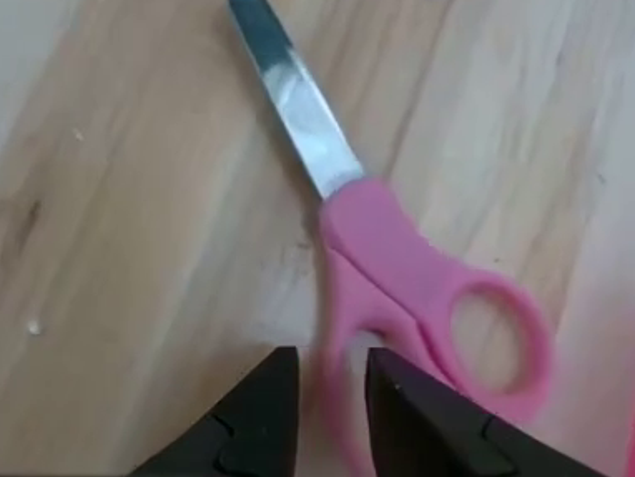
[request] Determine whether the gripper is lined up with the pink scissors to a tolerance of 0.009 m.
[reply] no
